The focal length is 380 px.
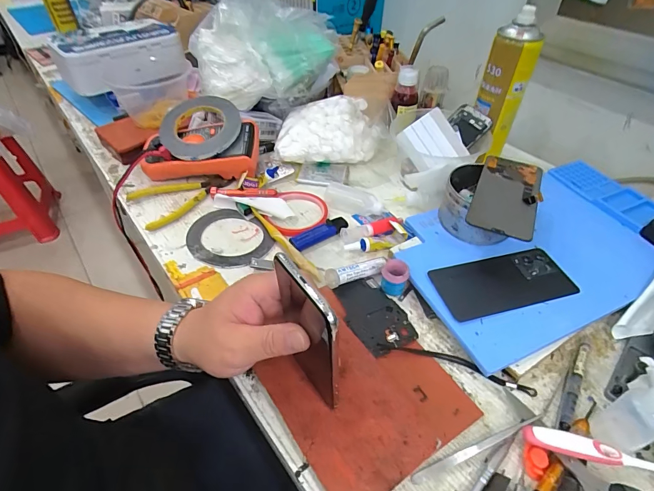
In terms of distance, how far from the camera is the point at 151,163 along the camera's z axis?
23.43 inches

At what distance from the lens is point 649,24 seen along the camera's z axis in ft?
1.709

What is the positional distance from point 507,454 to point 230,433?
34.2cm

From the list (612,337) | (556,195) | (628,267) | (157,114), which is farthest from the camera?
(157,114)

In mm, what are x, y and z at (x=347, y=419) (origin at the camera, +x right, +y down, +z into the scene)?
(17, 148, 322)

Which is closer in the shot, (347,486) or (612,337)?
(347,486)

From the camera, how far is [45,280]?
38.9cm

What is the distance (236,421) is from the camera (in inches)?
20.78

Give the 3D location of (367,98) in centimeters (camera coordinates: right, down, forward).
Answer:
(7.4, -26.5, 68.1)

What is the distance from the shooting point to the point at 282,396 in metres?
0.334

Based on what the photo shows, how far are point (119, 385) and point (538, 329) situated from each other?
50.6cm

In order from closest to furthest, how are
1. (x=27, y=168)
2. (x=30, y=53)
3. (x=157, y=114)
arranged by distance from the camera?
1. (x=157, y=114)
2. (x=30, y=53)
3. (x=27, y=168)

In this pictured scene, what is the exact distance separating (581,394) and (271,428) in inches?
11.68

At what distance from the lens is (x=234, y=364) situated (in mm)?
292

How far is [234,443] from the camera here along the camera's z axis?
49.2cm

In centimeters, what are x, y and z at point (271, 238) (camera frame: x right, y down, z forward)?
(-7.4, -1.0, 50.8)

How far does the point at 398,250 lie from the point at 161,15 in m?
0.932

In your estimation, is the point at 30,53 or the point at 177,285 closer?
the point at 177,285

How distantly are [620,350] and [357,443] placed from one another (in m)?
0.308

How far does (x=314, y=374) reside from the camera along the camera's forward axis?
0.343 m

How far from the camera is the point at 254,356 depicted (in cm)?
28.8

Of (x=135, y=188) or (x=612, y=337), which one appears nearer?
(x=612, y=337)

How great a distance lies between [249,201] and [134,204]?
0.181 m
